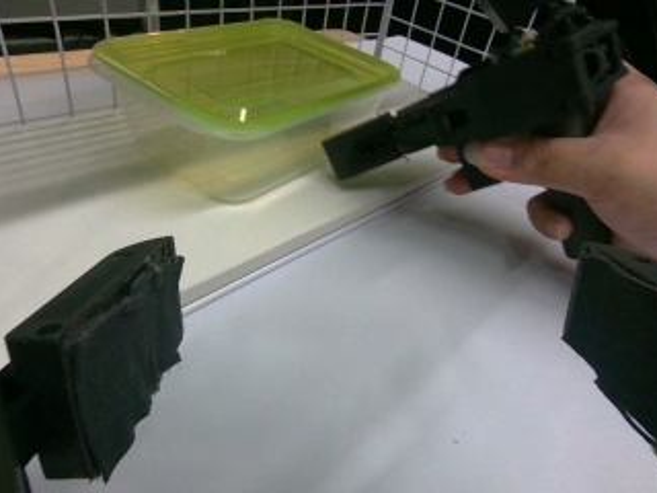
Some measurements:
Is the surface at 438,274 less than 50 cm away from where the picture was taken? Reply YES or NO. YES.
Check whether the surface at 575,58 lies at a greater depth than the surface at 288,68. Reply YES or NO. NO.
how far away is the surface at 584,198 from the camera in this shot 20.2 cm.
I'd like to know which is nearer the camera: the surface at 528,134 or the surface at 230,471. The surface at 230,471.
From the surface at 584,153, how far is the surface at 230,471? 18.8 cm.
